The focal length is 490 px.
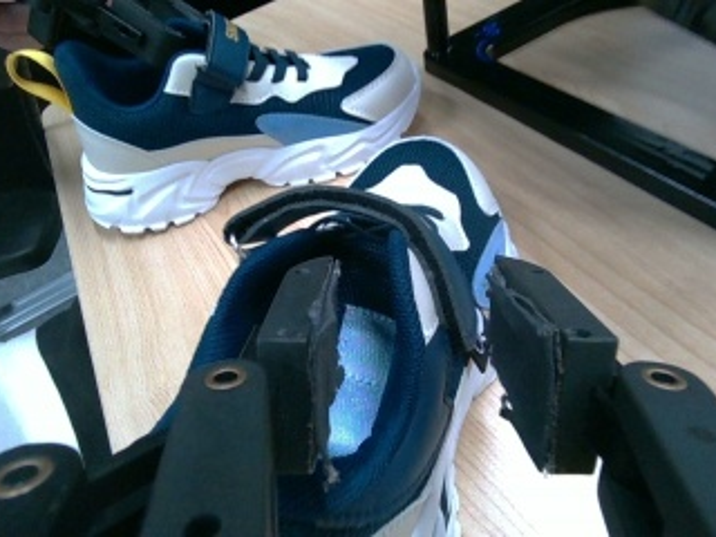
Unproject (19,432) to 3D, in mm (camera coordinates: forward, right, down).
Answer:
(308, -211, 103)

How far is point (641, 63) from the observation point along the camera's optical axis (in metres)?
0.311

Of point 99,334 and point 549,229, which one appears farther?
point 99,334

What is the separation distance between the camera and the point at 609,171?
10.15 inches

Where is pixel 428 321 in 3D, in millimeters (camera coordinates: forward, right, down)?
(114, 17, 12)

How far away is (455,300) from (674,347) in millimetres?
125

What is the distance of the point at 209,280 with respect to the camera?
0.274 metres

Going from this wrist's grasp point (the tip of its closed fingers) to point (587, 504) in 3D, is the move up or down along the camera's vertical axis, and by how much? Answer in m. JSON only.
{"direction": "down", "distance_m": 0.074}

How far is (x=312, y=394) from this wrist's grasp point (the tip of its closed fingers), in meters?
0.045

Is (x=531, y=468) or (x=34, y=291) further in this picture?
(x=34, y=291)

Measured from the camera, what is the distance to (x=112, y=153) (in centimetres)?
27.7

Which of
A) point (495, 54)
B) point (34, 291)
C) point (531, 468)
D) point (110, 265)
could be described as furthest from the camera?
point (34, 291)

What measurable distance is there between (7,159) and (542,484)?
48.0cm

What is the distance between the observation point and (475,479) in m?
0.175

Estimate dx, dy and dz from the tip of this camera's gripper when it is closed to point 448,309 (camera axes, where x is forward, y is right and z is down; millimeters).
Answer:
(7, 10, 4)

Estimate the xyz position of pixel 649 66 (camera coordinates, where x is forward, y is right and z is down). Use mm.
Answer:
(307, 190, -132)

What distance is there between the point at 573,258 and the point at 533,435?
16.9 centimetres

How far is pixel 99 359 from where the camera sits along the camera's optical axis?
255 mm

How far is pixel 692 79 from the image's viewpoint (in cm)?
29.0

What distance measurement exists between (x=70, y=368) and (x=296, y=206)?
0.873ft

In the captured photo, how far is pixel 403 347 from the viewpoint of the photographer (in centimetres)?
10.7

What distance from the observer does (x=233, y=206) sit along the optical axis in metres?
0.310

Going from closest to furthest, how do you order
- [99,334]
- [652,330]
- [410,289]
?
[410,289], [652,330], [99,334]

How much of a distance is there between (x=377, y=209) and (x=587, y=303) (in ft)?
0.410

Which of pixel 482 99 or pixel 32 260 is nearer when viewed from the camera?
pixel 482 99

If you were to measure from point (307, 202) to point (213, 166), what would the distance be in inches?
6.61

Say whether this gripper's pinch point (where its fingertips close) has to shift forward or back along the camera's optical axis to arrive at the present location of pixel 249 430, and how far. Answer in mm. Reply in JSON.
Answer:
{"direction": "back", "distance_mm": 54}
